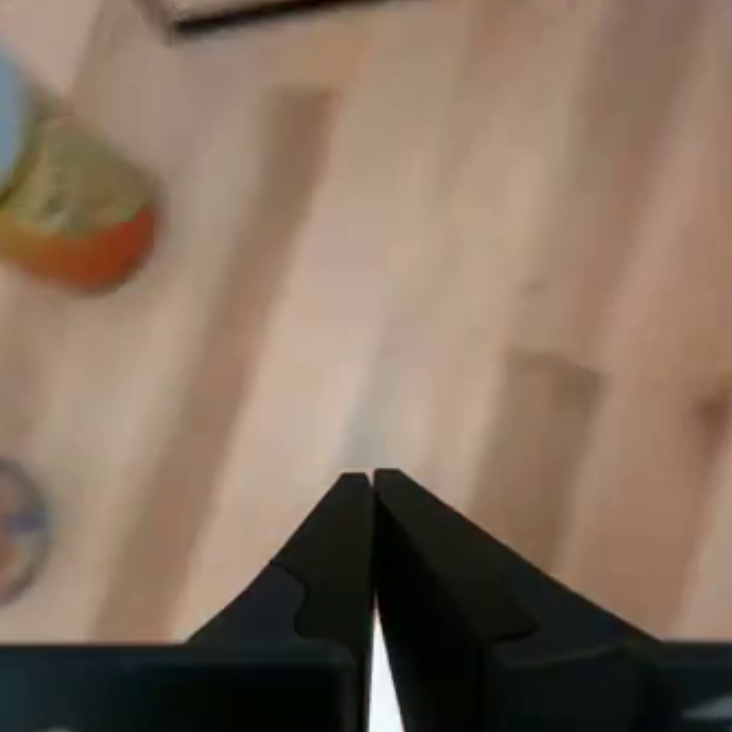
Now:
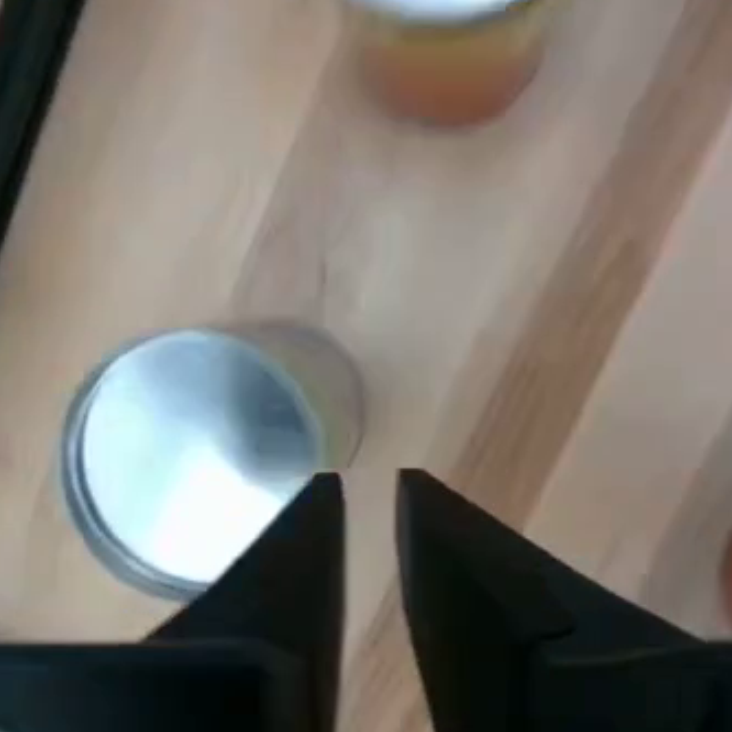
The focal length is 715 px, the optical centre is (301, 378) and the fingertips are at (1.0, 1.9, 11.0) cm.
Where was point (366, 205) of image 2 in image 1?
[43, 365]
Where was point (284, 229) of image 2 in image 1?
out of view
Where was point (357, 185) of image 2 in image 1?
[37, 348]
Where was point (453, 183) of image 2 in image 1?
[104, 338]
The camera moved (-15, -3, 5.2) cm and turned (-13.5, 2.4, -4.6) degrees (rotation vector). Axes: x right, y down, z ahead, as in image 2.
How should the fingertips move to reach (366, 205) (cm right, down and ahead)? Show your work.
Match in image 1: (43, 365)
Lens distortion: small
Corrected for the turn = (43, 365) rotated by (13.5, -2.4, 4.6) degrees = (7, 168)
Parallax in x = 7 - 366 = -359 px
Pixels from centre = 7 - 301 = -294 px
Depth = (focal length · move right - pixels from centre · move ahead) / parallax = (715 · (-15) - (-294) · 5.2) / (-359) = (-10725 - (-1528.8)) / (-359) = -9196.2 / (-359) = 25.6 cm
Right of the camera = (x - centre x) · depth / focal length = (366 - 301) · 25.6 / 715 = 2.3 cm
Down from the camera = (y - centre y) · depth / focal length = (205 - 378) · 25.6 / 715 = -6.2 cm
Offset = (right, down, depth) - fingertips = (2.3, -6.2, 25.6) - (1.0, 1.9, 11.0) = (1.3, -8.1, 14.6) cm
Between the fingers? no
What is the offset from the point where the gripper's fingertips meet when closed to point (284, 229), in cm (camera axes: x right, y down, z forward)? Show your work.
Match in image 1: out of view, so can't triangulate
Depth by eye ≈ 26.2 cm
Right of the camera = (x - centre x) · depth / focal length = (284 - 301) · 26.2 / 715 = -0.6 cm
Down from the camera = (y - centre y) · depth / focal length = (229 - 378) · 26.2 / 715 = -5.5 cm
Offset = (right, down, depth) - fingertips = (-0.6, -5.5, 26.2) - (1.0, 1.9, 11.0) = (-1.6, -7.4, 15.2) cm
Between the fingers? no
